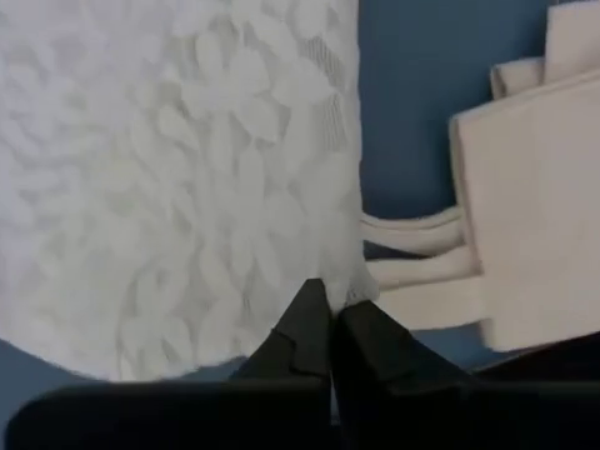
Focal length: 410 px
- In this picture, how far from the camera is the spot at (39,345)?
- 8.6 inches
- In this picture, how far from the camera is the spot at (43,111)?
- 7.9 inches
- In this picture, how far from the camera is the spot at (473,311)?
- 8.6 inches
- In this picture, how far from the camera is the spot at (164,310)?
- 8.5 inches
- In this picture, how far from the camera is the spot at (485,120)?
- 7.8 inches
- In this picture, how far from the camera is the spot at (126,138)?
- 8.0 inches
